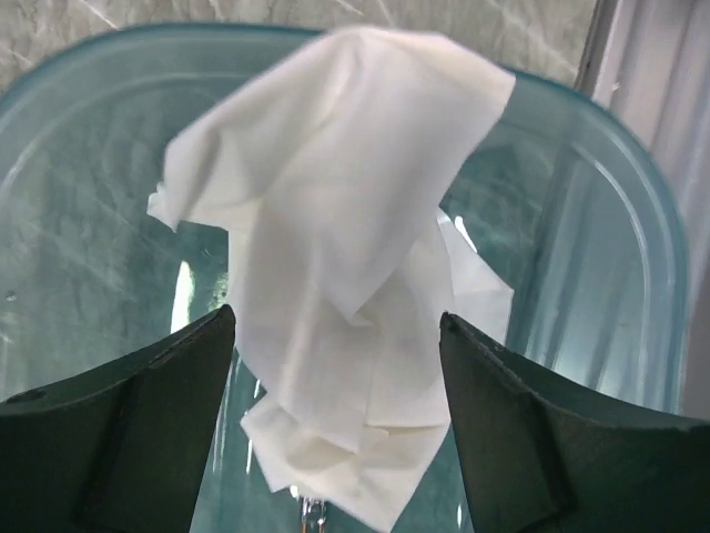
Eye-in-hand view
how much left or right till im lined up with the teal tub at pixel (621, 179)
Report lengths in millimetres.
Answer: right 103
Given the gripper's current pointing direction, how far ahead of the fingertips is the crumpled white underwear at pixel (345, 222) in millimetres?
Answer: 35
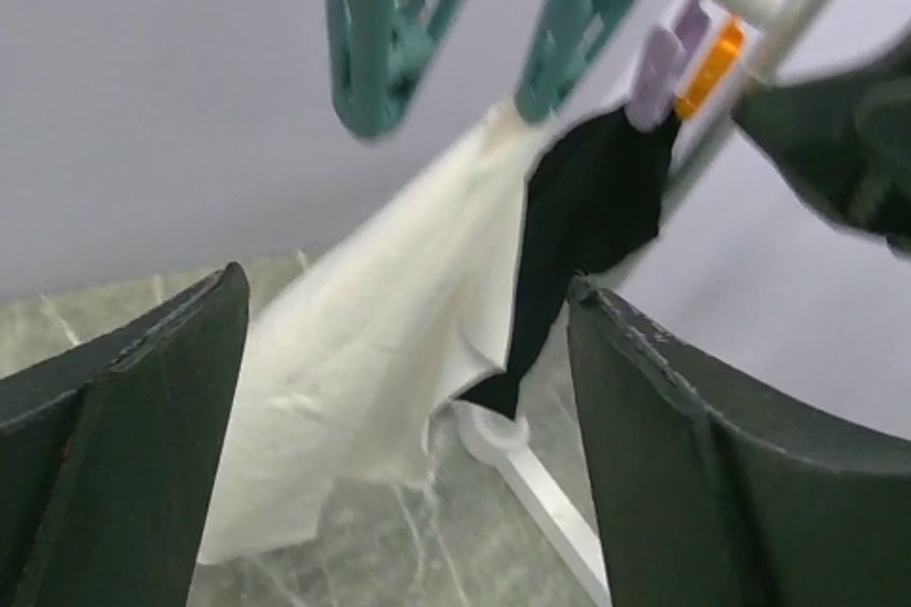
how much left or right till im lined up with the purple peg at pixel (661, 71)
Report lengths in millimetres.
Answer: right 108
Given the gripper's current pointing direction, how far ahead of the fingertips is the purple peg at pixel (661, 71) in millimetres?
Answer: 186
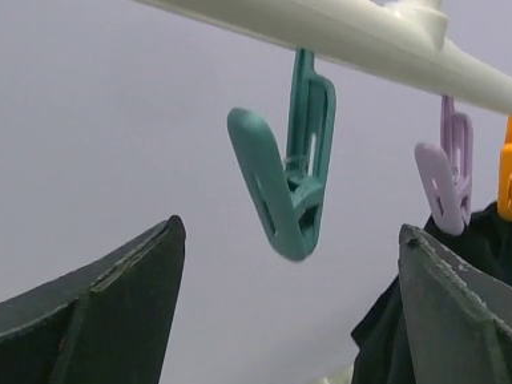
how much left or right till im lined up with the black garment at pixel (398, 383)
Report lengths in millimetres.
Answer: right 52
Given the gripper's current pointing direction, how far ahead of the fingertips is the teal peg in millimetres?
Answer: 11
